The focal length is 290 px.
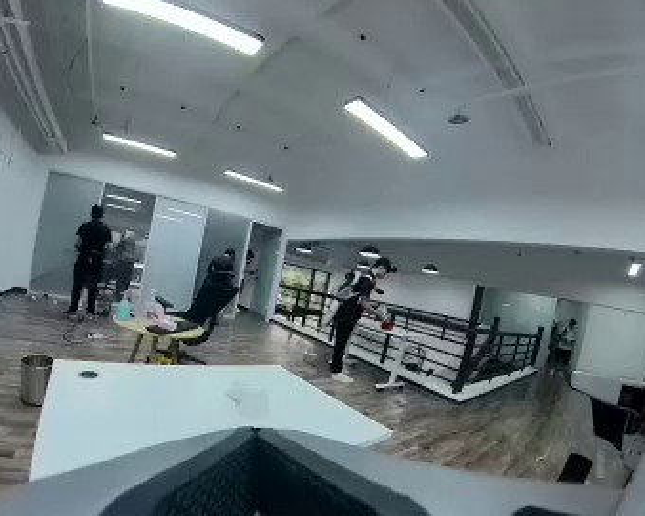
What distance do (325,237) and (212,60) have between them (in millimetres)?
3849

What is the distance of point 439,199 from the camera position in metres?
4.313

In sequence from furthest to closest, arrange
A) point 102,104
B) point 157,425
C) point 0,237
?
point 102,104 > point 0,237 > point 157,425

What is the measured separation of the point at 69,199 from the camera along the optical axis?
13.432 ft

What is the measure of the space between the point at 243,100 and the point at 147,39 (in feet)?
5.496

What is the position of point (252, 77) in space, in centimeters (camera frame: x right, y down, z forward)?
(-84.4, -248.2, 357.4)

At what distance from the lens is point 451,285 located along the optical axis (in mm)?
5769

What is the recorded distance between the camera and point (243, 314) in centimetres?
637.5

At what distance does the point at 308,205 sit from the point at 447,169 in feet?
10.424

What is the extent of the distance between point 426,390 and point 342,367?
1.288 meters

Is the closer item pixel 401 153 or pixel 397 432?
pixel 397 432

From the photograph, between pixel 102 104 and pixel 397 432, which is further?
pixel 102 104

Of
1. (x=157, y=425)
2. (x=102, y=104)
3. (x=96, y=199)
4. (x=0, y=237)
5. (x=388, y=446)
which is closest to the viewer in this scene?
(x=157, y=425)

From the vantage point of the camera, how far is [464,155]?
13.075ft

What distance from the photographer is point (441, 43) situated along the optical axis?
8.552 ft

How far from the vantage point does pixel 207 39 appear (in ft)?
9.277

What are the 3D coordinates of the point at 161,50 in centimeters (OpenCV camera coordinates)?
(-190.1, -274.4, 295.1)

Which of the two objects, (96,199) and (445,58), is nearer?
(445,58)

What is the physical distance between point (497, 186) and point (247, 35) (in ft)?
11.199

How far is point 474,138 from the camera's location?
3.842m

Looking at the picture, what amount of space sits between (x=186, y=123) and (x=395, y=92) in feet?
12.099

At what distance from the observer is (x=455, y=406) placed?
3374mm

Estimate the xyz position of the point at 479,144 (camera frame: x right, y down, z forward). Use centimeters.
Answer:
(218.1, -155.5, 380.5)
